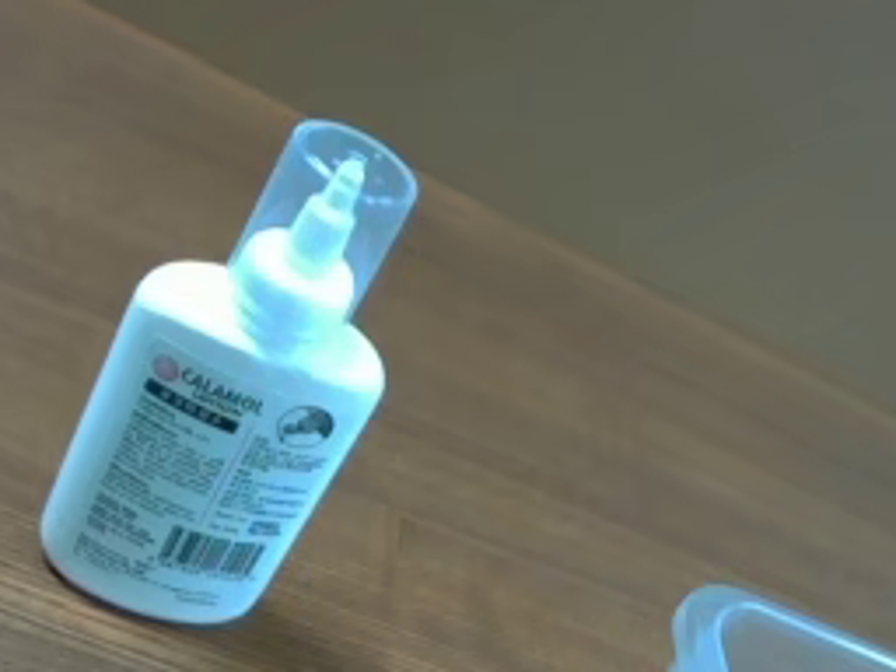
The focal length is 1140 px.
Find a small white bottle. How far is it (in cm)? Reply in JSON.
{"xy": [239, 386], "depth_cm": 25.9}
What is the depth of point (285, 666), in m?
0.322
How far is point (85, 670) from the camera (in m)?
0.288
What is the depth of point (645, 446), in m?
0.517
